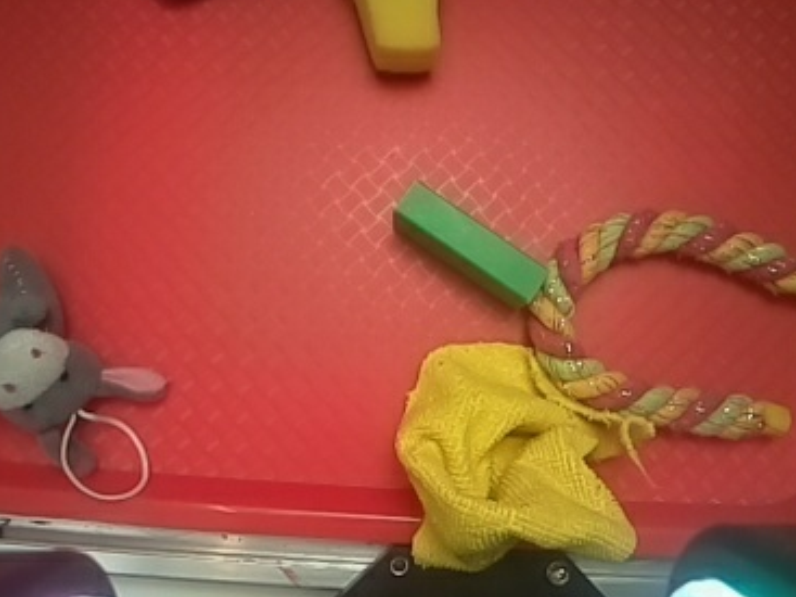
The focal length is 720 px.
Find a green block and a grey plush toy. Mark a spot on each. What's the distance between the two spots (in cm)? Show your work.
Green block: pixel (469, 248), depth: about 26.5 cm
Grey plush toy: pixel (22, 367), depth: about 26.7 cm
Gap across the image: about 17.4 cm
Depth gap = 26.7 - 26.5 = 0.2 cm
Straight-line distance = sqrt(gap across the image^2 + depth gap^2) = sqrt(17.4^2 + 0.2^2) = 17.4 cm
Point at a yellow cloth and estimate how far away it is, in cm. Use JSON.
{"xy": [508, 461], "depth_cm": 25.3}
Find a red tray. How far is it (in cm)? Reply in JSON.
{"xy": [261, 168], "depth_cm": 30.5}
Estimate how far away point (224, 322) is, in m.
0.299
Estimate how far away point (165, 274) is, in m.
0.303
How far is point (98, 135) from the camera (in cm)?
31.0
